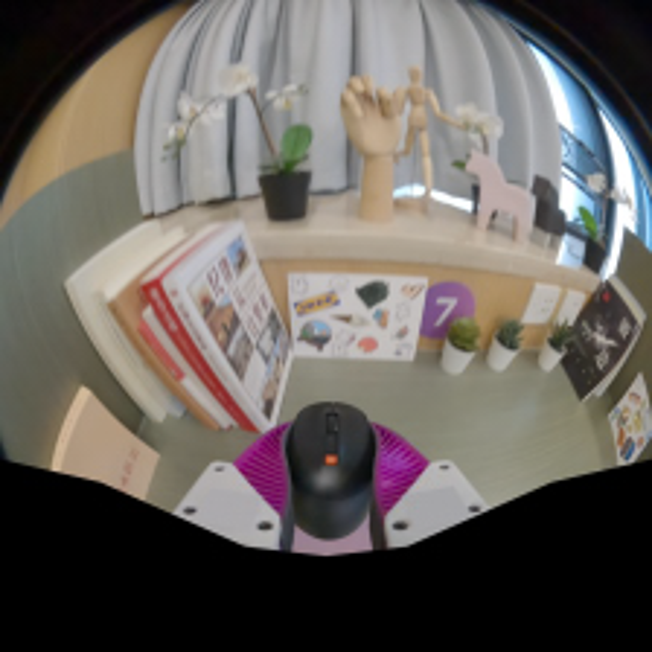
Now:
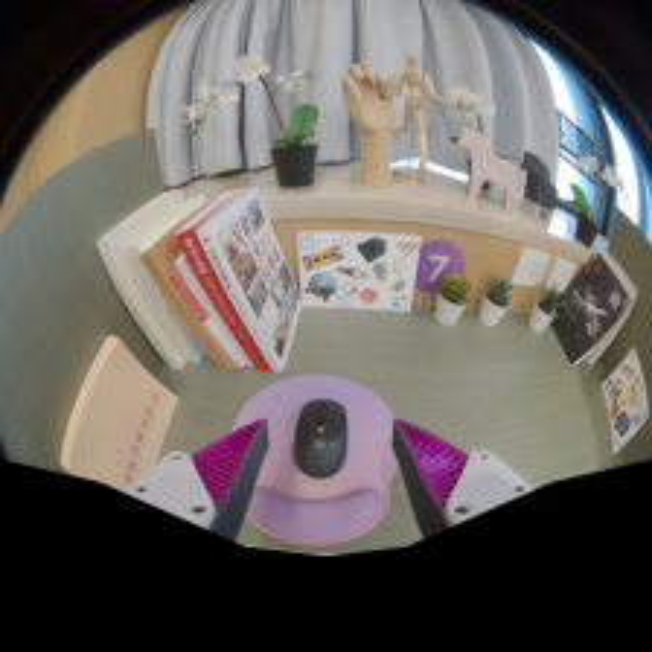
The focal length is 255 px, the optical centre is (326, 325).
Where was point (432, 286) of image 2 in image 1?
[438, 331]
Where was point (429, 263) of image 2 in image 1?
[435, 307]
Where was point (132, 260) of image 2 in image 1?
[100, 306]
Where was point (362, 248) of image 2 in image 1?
[361, 293]
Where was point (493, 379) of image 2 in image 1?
[503, 431]
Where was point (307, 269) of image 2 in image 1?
[299, 315]
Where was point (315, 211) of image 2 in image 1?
[308, 249]
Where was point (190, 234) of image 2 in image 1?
[156, 284]
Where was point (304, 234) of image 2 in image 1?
[295, 276]
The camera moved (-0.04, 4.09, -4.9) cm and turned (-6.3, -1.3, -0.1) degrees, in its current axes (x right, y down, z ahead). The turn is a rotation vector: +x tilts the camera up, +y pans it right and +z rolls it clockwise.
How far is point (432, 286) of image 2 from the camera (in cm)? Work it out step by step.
Match in image 1: (438, 331)
Lens distortion: too large to triangulate
Depth ≈ 46.4 cm
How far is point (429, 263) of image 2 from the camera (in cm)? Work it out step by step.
Match in image 1: (435, 307)
Lens distortion: too large to triangulate
Depth ≈ 43.0 cm
